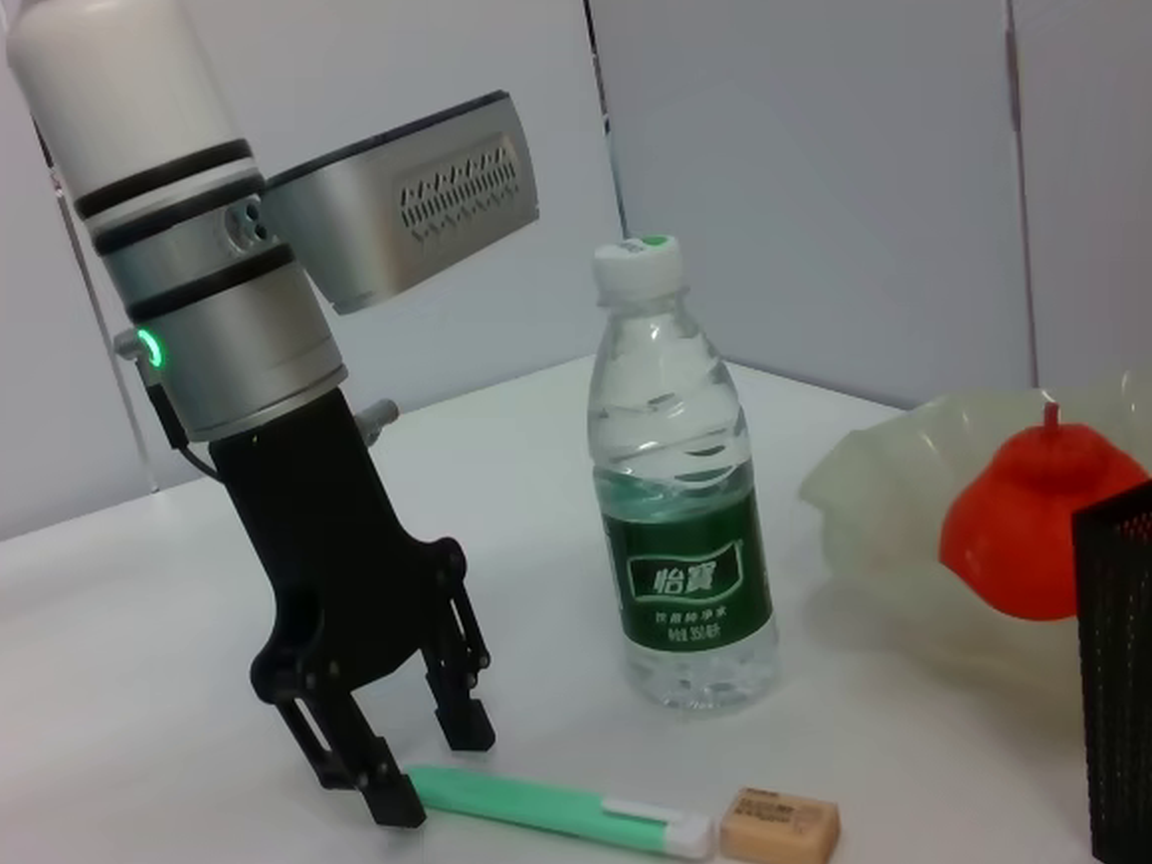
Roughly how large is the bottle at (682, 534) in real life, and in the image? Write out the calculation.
True size ≈ 17.8 cm
Edge pixels: (640, 240), (707, 709)
Size in the image = √((707 - 640)² + (709 - 240)²) = 474 px
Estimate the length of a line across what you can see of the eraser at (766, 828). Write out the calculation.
True size ≈ 3.4 cm
Edge pixels: (724, 820), (835, 841)
Size in the image = √((835 - 724)² + (841 - 820)²) = 113 px
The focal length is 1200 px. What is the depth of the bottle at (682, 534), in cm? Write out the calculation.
Depth = focal length × true size / size in the image = 1200 × 17.8 / 474 = 45.1 cm
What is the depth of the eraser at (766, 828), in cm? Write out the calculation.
Depth = focal length × true size / size in the image = 1200 × 3.4 / 113 = 36.1 cm
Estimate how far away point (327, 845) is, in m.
0.430
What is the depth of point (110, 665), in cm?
60.3
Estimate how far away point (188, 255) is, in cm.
34.6
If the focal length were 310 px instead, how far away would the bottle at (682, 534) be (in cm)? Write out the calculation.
Depth = focal length × true size / size in the image = 310 × 17.8 / 474 = 11.6 cm
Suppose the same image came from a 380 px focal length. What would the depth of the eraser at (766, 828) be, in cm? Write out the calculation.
Depth = focal length × true size / size in the image = 380 × 3.4 / 113 = 11.4 cm
